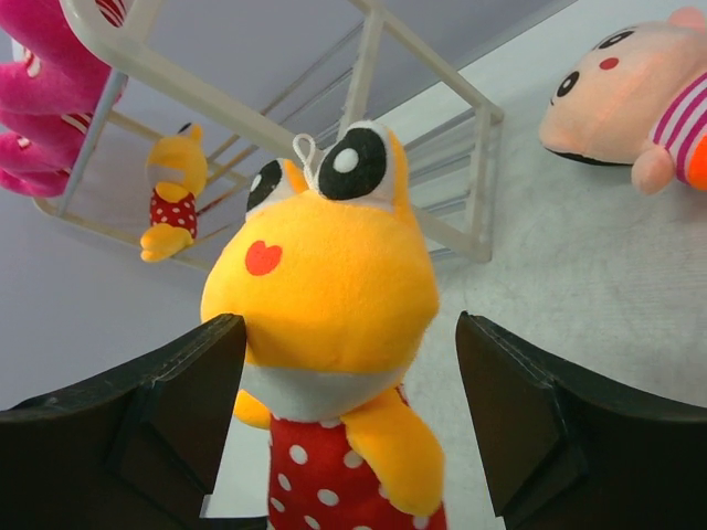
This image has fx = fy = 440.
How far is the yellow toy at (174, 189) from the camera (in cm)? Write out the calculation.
Physical size ≈ 18.1 cm
Opposite edges: (170, 256), (179, 132)
Size in pixels = √((179 − 170)² + (256 − 132)²) = 124 px
Distance = focal length × physical size / size in pixels = 440 × 18.1 / 124 = 64.2 cm
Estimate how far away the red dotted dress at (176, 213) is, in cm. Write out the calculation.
Physical size ≈ 6.0 cm
Opposite edges: (150, 210), (194, 216)
Size in pixels = √((194 − 150)² + (216 − 210)²) = 44 px
Distance = focal length × physical size / size in pixels = 440 × 6.0 / 44 = 60.0 cm
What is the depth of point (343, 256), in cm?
14.3
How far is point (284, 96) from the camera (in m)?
0.52
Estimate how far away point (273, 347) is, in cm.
14.7
